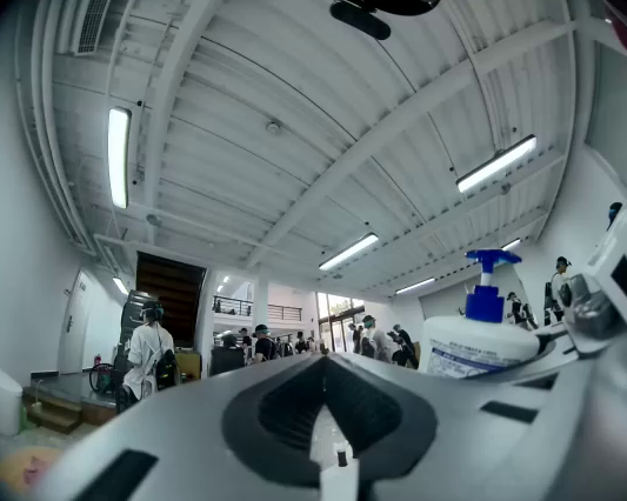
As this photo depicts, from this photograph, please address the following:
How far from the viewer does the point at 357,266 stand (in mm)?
3603

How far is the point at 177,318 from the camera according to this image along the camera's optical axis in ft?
10.150

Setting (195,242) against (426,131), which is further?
(195,242)

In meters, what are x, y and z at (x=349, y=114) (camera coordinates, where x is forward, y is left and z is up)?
(1.328, -0.291, 1.185)

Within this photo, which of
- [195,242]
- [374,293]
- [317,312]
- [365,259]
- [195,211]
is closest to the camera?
[195,211]

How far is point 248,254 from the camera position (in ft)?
10.143

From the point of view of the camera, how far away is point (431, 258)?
146.23 inches

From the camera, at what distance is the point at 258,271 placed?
3.296m

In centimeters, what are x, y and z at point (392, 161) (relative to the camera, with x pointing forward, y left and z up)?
(173.0, -83.6, 98.4)

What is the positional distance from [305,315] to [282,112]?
531.5cm

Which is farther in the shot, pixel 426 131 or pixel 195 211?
pixel 195 211

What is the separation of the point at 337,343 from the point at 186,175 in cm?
536.3

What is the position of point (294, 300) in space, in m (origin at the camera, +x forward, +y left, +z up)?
(5.534, 0.617, -1.598)

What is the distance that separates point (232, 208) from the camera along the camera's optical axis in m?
2.172

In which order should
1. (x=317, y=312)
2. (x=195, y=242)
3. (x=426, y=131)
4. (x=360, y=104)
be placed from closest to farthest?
1. (x=360, y=104)
2. (x=426, y=131)
3. (x=195, y=242)
4. (x=317, y=312)

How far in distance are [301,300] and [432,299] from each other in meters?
4.128

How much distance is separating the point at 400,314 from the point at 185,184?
18.617 ft

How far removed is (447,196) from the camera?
2.142 m

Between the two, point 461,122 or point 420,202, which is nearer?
point 461,122

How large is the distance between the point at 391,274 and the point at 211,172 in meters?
4.350

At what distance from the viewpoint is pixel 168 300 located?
2.947 metres

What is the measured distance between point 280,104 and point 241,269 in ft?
8.456

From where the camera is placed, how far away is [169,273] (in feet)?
9.111
